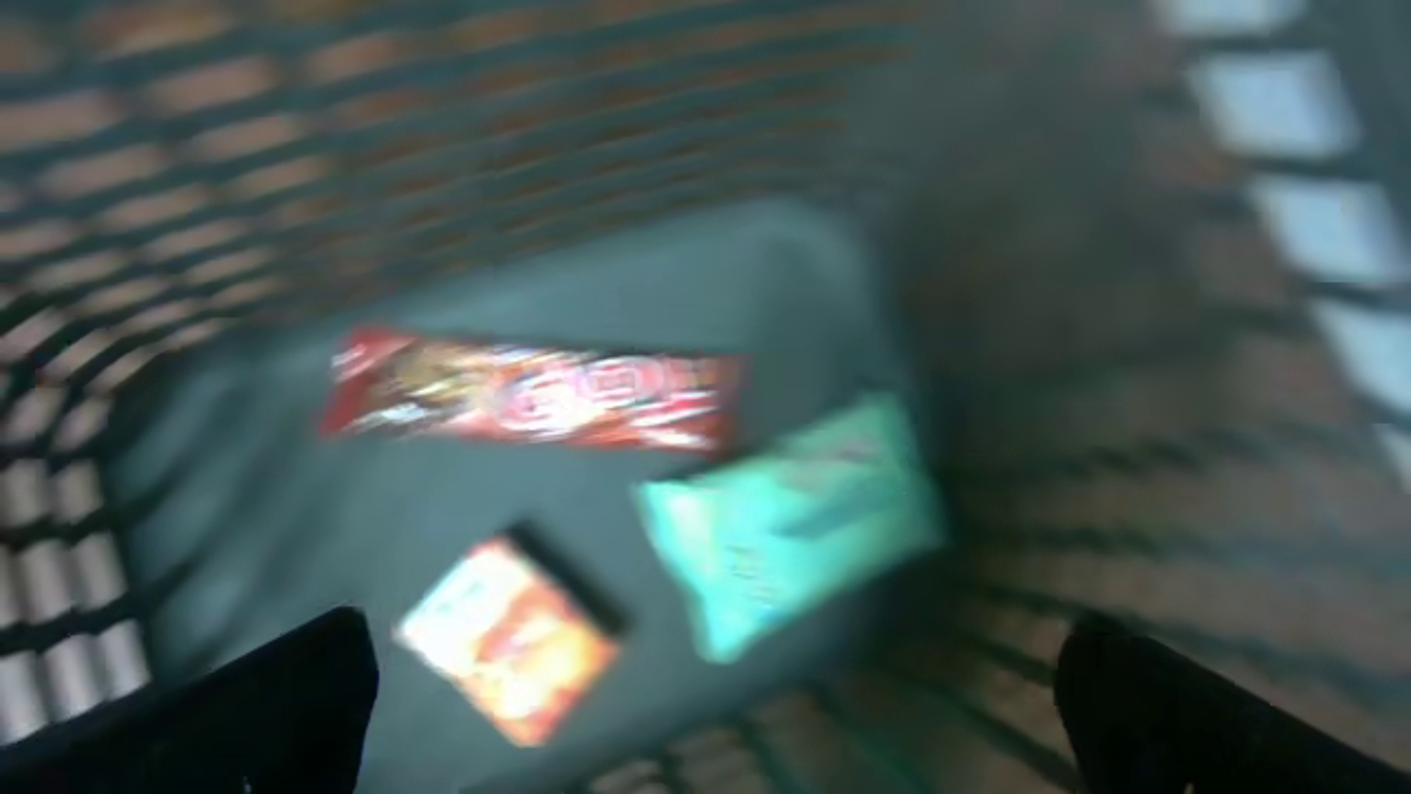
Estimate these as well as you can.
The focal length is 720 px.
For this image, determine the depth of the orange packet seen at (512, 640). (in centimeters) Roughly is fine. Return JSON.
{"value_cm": 32}
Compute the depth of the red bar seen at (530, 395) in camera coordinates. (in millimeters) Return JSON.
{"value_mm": 347}
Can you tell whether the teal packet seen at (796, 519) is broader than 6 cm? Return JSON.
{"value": true}
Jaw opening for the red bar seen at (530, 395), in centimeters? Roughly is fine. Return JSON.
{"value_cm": 5}
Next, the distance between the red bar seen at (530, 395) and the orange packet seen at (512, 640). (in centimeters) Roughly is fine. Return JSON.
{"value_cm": 11}
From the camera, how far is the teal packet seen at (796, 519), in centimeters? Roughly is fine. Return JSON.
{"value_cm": 36}
